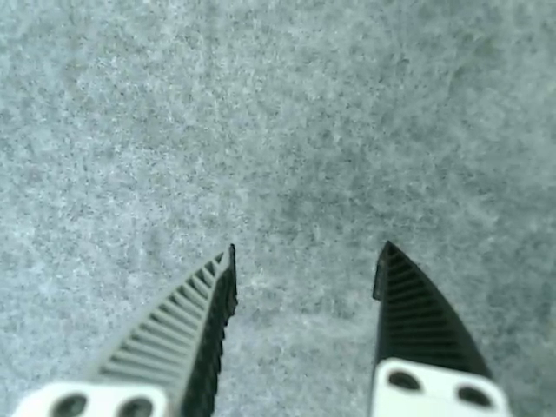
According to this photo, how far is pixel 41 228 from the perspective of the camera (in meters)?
0.164

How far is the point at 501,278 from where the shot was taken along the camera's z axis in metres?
0.154

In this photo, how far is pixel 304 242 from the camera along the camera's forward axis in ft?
0.517

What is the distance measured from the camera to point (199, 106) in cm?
15.2

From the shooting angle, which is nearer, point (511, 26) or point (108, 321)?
point (511, 26)

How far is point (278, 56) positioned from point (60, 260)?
0.400 feet

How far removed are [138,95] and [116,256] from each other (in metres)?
0.066

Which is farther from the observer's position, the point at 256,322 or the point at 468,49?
the point at 256,322

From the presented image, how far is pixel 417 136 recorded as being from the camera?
0.149 m

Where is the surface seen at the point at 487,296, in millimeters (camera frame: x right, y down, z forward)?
(83, 34, 156)

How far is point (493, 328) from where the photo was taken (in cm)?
15.7

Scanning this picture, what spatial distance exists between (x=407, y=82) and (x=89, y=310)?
158mm

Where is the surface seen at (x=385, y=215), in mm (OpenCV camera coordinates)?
(43, 2, 154)

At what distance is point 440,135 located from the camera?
0.485 ft

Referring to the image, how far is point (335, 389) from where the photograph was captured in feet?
0.545

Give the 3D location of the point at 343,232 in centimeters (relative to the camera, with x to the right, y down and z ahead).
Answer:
(2.7, 0.9, 15.6)

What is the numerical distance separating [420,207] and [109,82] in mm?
130

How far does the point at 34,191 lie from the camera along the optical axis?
0.162 metres

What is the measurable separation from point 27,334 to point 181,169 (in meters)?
0.101

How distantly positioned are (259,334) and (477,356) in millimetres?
100
